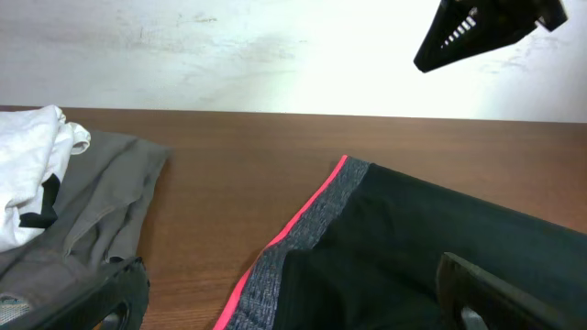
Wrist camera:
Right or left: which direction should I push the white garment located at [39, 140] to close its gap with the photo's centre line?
Right.
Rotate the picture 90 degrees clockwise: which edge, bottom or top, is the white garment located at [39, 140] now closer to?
Top.
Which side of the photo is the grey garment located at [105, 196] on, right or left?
Left.
